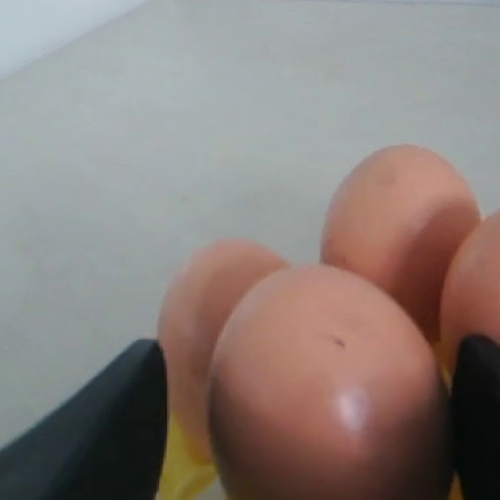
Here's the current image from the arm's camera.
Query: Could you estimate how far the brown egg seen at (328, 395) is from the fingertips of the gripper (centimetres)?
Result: around 2 cm
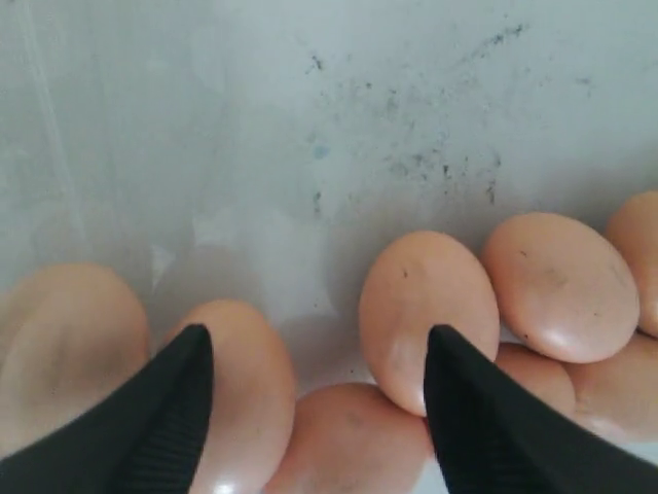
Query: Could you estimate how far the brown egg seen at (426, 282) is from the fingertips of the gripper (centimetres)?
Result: around 4 cm
